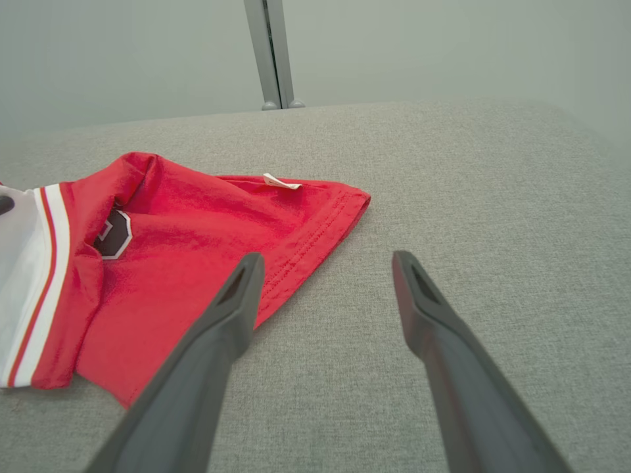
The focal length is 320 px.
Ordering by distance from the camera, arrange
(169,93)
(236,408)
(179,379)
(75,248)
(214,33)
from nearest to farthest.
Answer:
(179,379) < (236,408) < (75,248) < (214,33) < (169,93)

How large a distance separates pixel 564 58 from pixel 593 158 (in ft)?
1.750

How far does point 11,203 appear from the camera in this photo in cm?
23.3

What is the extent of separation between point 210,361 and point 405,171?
283 millimetres

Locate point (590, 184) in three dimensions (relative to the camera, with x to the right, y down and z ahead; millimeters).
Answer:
(257, -48, 294)

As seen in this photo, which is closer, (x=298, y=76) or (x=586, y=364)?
(x=586, y=364)

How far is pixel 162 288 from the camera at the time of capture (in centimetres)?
22.7

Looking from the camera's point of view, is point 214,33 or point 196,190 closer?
point 196,190

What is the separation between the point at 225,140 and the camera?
0.382 m

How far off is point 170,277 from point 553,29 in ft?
2.827

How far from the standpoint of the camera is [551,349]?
7.57 inches

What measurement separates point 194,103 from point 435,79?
578mm

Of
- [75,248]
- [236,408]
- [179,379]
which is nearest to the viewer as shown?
[179,379]

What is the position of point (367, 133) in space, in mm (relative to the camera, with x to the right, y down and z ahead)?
(60, -119, 375)

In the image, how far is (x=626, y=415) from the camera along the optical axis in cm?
16.7

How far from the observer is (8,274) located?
22.2 centimetres

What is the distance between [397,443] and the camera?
0.170m

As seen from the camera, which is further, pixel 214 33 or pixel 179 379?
pixel 214 33

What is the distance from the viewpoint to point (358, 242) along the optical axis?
10.02 inches

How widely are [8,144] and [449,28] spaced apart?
2.651ft

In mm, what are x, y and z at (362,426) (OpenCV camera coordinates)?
(26, 104, 175)

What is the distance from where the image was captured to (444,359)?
0.072 meters

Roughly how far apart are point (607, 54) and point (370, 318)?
0.880m
